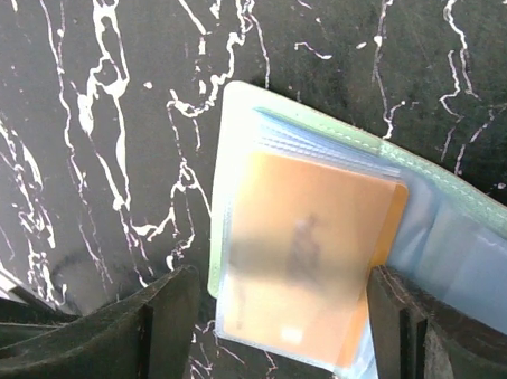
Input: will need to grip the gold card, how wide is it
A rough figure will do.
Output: Approximately 5 cm.
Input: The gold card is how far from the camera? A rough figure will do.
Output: Approximately 14 cm.
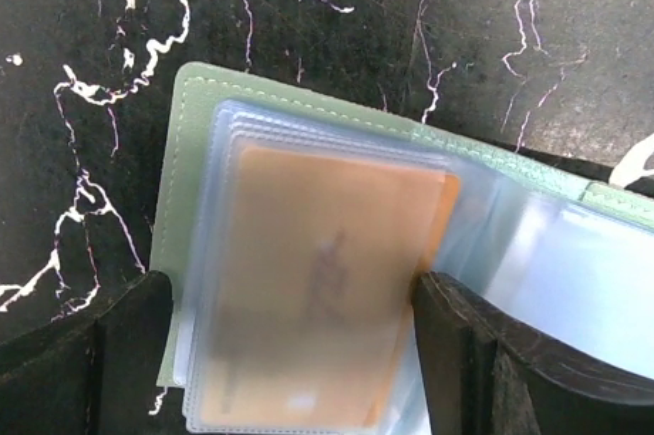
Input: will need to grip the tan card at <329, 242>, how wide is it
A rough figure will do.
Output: Approximately 5 cm.
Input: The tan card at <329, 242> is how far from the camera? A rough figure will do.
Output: Approximately 15 cm.
